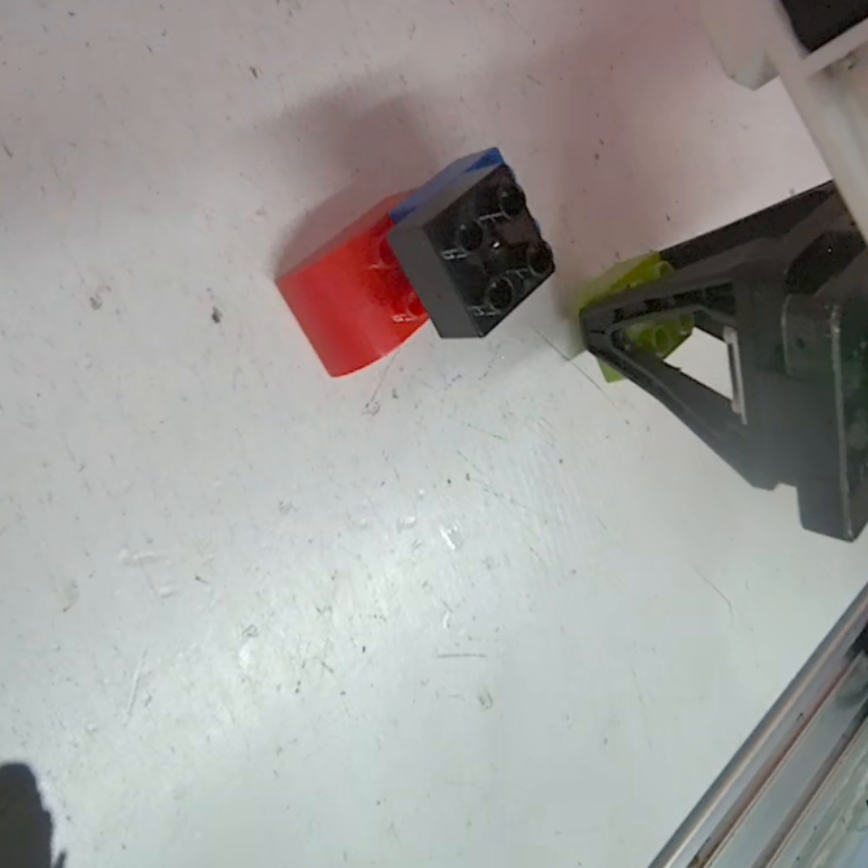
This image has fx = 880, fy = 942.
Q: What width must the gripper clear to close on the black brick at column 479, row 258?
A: About 1.4 inches.
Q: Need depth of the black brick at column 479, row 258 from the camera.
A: About 8.7 inches.
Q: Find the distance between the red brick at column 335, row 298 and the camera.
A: About 9.5 inches.
